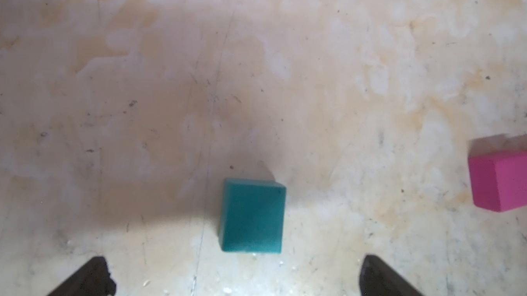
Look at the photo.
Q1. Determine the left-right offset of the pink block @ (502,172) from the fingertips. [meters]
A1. 0.16m right.

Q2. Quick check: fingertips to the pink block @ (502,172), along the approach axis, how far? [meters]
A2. About 0.06m.

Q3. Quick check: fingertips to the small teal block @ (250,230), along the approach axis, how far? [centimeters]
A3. About 3cm.

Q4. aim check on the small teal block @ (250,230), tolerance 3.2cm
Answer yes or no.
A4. Yes.

